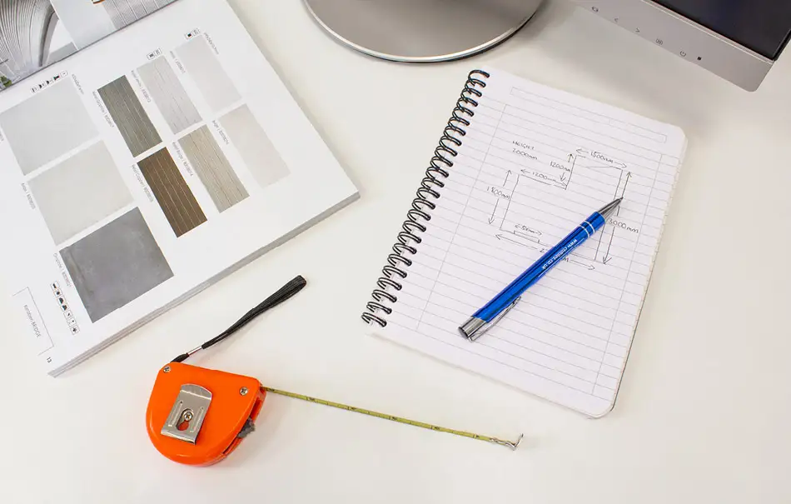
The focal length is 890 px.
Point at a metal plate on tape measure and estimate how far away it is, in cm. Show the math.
Position in the image: (187, 413)
Edge pixels: (176, 438), (200, 386)
Apparent size = sqrt((200 - 176)**2 + (438 - 386)**2) = 57 px
Real size ~ 3.7 cm
Depth = focal length * real size / apparent size = 890 * 3.7 / 57 = 57.8 cm
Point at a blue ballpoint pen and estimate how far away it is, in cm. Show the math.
Position in the image: (534, 275)
Edge pixels: (464, 335), (622, 198)
Apparent size = sqrt((622 - 464)**2 + (335 - 198)**2) = 209 px
Real size ~ 13.8 cm
Depth = focal length * real size / apparent size = 890 * 13.8 / 209 = 58.8 cm
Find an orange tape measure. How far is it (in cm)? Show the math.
Position in the image: (229, 403)
Edge pixels: (149, 406), (519, 436)
Apparent size = sqrt((519 - 149)**2 + (436 - 406)**2) = 371 px
Real size ~ 23.8 cm
Depth = focal length * real size / apparent size = 890 * 23.8 / 371 = 57.1 cm
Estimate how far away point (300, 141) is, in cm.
64.5
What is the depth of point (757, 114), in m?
0.64
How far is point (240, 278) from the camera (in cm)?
62.4
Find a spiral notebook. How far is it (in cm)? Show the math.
Position in the image: (520, 217)
Edge pixels: (485, 374), (578, 97)
Apparent size = sqrt((578 - 485)**2 + (374 - 97)**2) = 292 px
Real size ~ 20.0 cm
Depth = focal length * real size / apparent size = 890 * 20.0 / 292 = 61.0 cm
